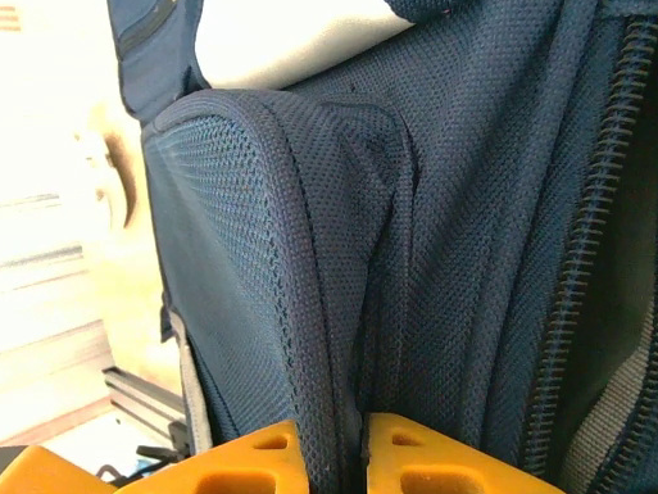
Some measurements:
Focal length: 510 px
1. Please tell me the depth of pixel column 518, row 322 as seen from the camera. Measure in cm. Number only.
9
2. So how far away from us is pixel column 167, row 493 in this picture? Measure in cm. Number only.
6
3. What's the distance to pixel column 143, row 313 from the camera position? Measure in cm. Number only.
54
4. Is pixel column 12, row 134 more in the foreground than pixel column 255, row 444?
no
